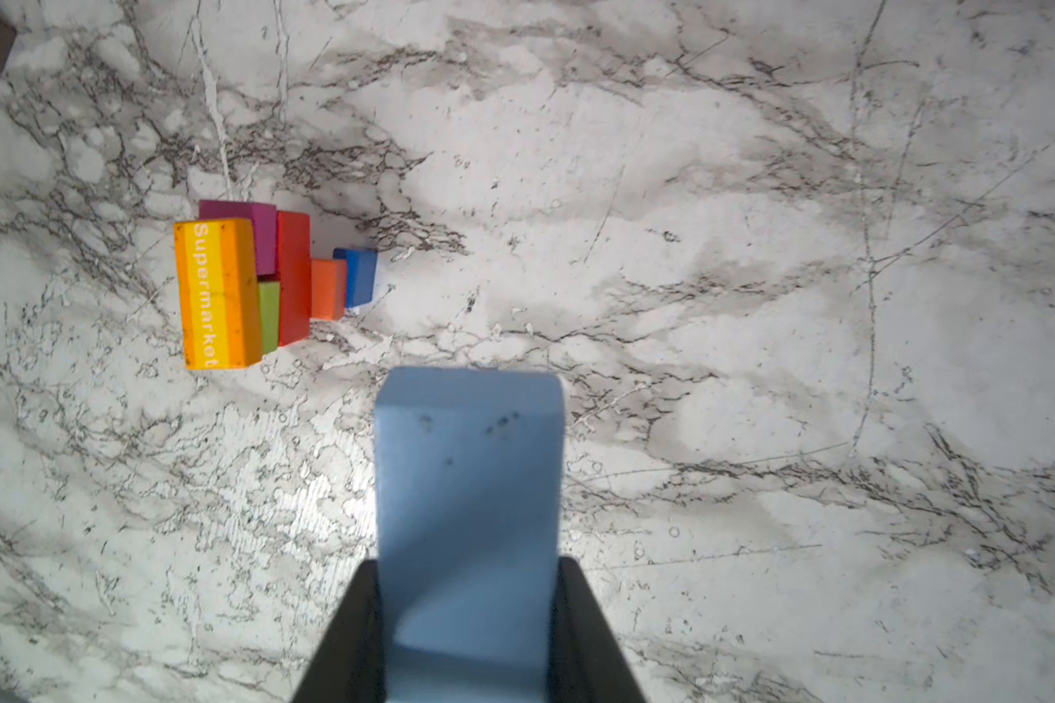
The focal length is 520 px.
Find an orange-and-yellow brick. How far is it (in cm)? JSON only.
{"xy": [215, 246], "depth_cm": 21.3}
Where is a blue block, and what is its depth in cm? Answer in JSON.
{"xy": [469, 431], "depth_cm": 7.8}
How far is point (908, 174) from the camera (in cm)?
26.1
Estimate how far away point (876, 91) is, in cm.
26.1
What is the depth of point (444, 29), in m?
0.295
